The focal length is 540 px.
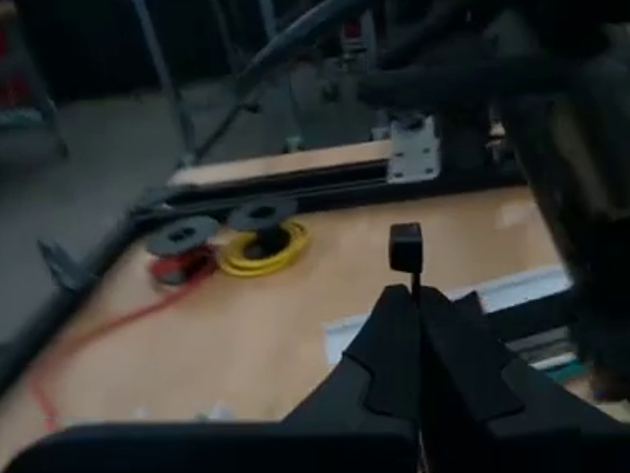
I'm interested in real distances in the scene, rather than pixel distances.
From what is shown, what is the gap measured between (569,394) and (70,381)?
422 millimetres

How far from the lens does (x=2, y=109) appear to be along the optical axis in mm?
3715

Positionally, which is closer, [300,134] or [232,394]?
[232,394]

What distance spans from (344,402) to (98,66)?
15.692ft

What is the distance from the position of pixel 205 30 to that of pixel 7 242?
176.7 centimetres

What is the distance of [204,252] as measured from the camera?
0.523m

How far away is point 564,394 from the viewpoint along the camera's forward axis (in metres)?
0.061

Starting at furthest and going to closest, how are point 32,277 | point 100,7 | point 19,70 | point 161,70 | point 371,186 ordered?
point 100,7, point 19,70, point 161,70, point 32,277, point 371,186

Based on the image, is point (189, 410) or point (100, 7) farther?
point (100, 7)

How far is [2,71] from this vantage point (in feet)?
11.245

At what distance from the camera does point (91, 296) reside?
1.695 ft

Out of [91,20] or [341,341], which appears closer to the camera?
[341,341]

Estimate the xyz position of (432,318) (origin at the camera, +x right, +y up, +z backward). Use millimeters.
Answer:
(20, -14, -87)

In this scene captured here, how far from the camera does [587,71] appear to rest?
10.5 centimetres

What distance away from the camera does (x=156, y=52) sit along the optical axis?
255.4 centimetres

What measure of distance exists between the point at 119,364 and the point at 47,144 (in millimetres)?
4057

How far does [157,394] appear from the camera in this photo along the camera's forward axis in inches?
15.00

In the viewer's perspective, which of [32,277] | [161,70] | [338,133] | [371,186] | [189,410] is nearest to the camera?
[189,410]

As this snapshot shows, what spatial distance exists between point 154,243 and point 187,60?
3.405 m

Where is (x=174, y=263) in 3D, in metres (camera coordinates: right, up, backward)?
(-0.126, -0.024, -0.504)

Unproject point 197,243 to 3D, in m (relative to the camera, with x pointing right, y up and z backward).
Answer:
(-0.103, -0.006, -0.495)

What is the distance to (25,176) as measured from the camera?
3.499 meters

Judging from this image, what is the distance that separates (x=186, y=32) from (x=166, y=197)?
127.64 inches
